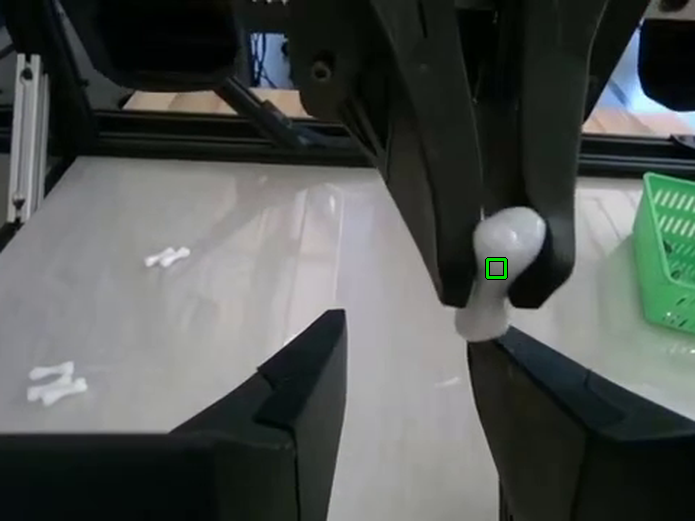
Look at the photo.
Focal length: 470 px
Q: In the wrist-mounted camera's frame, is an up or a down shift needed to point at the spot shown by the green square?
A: Up
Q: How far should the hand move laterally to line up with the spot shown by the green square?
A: 0.006 meters right
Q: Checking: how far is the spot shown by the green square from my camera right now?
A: Around 0.062 meters
